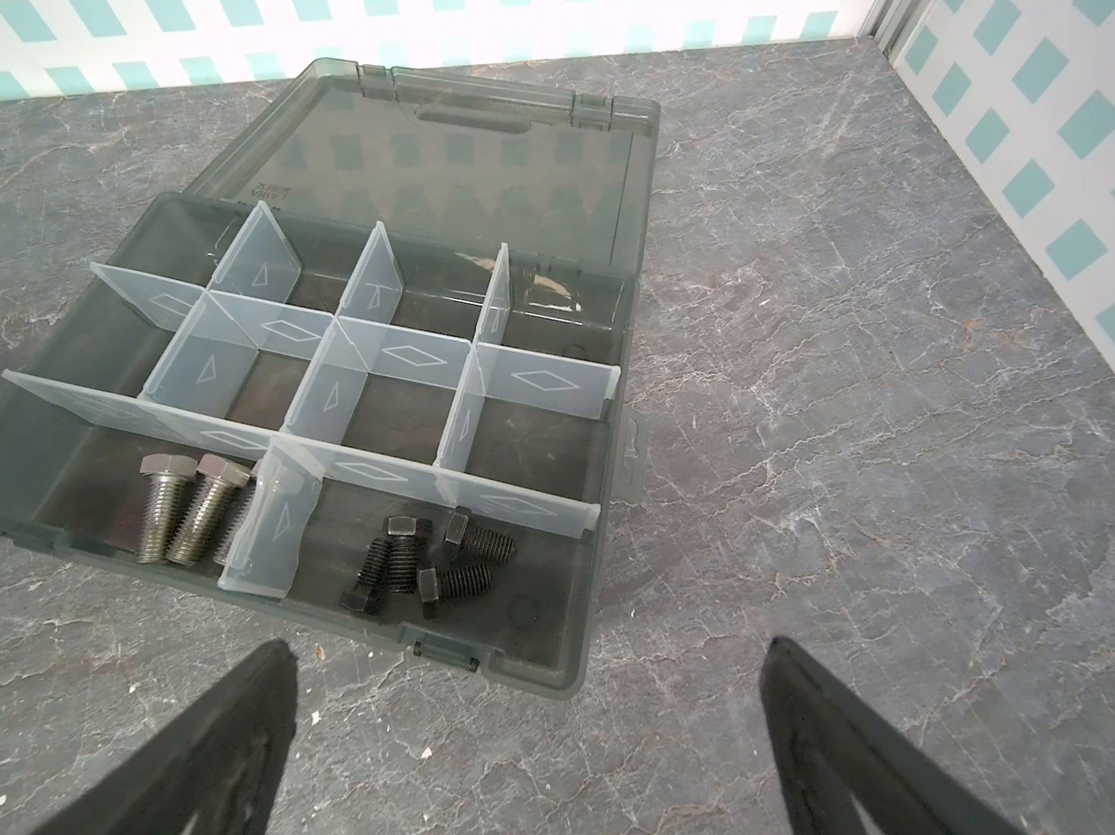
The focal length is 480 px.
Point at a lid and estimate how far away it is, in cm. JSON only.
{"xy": [480, 163], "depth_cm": 37.6}
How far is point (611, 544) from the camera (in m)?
0.25
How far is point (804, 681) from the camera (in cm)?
8.1
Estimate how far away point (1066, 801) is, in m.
0.20
